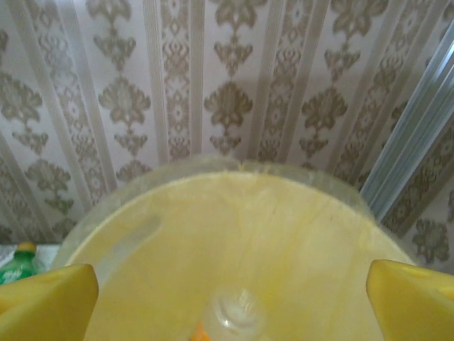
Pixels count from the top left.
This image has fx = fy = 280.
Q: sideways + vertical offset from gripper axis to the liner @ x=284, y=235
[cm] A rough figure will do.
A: right by 6 centimetres, down by 12 centimetres
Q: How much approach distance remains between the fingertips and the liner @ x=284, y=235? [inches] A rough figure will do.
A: roughly 7 inches
